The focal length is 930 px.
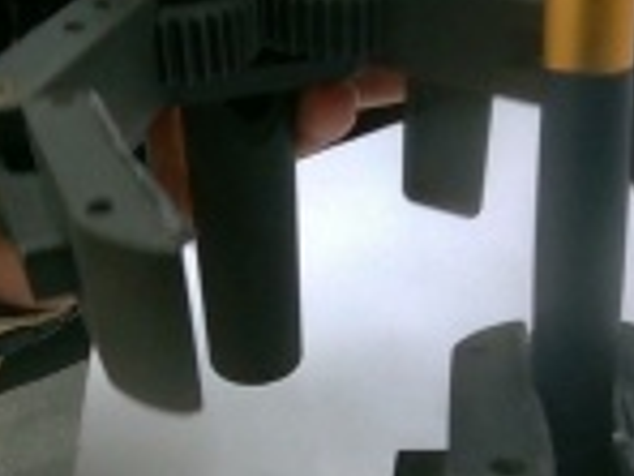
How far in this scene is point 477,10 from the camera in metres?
0.174

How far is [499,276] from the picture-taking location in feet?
1.187

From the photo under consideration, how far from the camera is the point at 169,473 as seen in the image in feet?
1.123

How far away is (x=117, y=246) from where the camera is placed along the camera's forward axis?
0.351 feet

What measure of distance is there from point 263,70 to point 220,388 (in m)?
0.207

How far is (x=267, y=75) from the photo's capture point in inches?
7.57

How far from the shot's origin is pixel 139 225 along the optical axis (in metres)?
0.110

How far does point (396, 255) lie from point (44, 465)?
1378 millimetres

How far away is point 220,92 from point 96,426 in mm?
236

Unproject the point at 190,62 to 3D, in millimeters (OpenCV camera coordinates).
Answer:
(-22, -32, 182)

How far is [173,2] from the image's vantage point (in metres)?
0.184

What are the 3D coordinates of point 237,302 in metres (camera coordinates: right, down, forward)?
(-0.018, 0.016, 0.232)

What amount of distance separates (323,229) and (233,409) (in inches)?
4.91

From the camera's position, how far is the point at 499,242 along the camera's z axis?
1.260 ft

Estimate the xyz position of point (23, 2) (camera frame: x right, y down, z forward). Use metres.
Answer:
(-0.051, -0.041, 0.183)

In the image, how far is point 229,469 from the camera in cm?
32.9

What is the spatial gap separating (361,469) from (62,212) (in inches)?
8.11
